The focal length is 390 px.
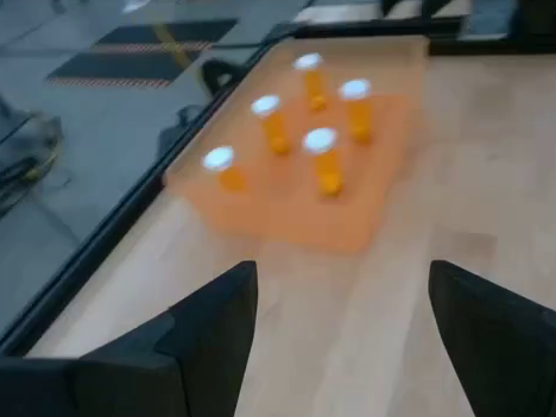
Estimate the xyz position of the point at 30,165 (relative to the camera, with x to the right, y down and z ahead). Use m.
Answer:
(-1.479, -0.256, 2.429)

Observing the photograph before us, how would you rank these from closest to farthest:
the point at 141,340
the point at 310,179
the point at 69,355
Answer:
1. the point at 141,340
2. the point at 69,355
3. the point at 310,179

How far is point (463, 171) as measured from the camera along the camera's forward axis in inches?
13.31

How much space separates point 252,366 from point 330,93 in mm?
340

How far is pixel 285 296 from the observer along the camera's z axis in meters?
0.307

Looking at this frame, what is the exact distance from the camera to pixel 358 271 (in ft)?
0.991

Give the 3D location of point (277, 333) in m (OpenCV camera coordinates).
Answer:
(0.000, 0.093, 0.287)

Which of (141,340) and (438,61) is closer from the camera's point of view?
(141,340)

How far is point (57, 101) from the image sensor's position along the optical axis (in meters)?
3.021

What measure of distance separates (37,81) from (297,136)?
374.4 centimetres

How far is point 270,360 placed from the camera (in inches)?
10.79

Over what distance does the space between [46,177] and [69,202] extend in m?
0.374

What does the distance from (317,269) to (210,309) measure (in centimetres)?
24.5

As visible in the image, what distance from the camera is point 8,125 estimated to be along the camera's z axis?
277.8cm

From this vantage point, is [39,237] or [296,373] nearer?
[296,373]

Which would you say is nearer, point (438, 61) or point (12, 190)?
point (438, 61)

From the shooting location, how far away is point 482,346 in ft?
0.248

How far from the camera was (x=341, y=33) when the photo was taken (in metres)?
0.560

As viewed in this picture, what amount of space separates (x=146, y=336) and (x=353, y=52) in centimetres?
43.1

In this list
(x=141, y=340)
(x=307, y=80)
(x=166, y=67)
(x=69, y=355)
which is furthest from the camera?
(x=166, y=67)

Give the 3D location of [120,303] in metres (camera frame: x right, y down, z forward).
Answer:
(-0.138, 0.084, 0.351)

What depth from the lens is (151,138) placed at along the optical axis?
7.394 feet

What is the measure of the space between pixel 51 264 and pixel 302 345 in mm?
1794
